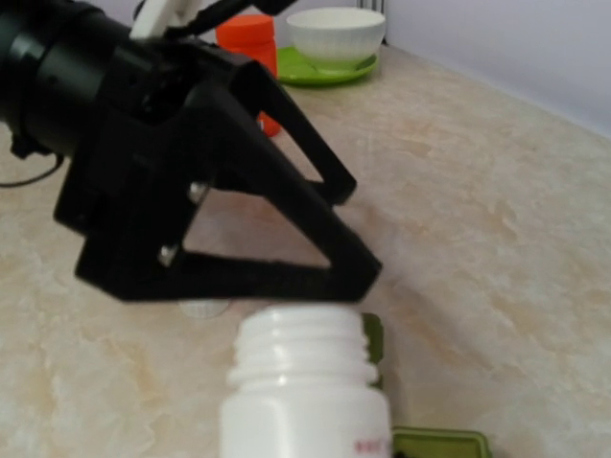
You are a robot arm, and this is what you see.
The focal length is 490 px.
Does the camera see pixel (x=465, y=416) from a shorter distance than pixel (x=577, y=222)? Yes or no?
Yes.
How do pixel (x=243, y=170) and pixel (x=451, y=114) compare, which is closer to the camera? Answer in a sentence.
I'd say pixel (x=243, y=170).
Quick one: depth of pixel (x=345, y=38)? Tell me briefly.
Somewhere near 53 cm.
Need to know the nearer one: pixel (x=539, y=412) or pixel (x=431, y=300). Answer in a sentence.
That's pixel (x=539, y=412).
Can you measure pixel (x=345, y=38) to pixel (x=539, y=412)? Answer in a sentence.
I'd say 45 cm.
